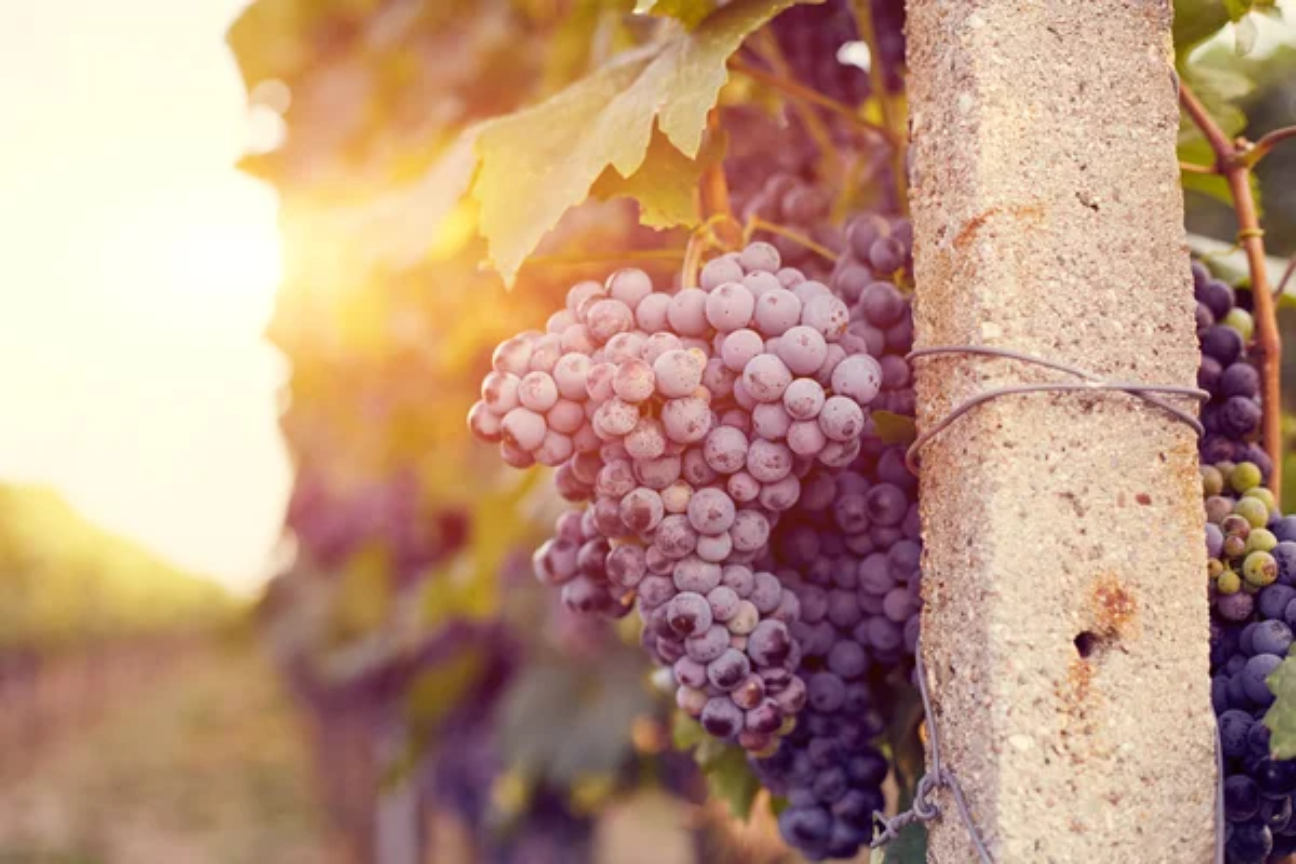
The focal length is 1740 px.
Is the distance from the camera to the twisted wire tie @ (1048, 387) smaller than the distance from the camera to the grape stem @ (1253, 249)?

Yes

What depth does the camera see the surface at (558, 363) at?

Approximately 63.8 cm

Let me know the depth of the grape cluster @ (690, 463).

Approximately 63.3 cm

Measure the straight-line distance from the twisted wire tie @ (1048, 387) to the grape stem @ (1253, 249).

Approximately 16.7 cm

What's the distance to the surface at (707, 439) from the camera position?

Approximately 62.6 cm

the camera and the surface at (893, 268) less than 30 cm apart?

No

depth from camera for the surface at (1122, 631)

Approximately 57.5 cm

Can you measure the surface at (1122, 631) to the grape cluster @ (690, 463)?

Approximately 16.3 cm

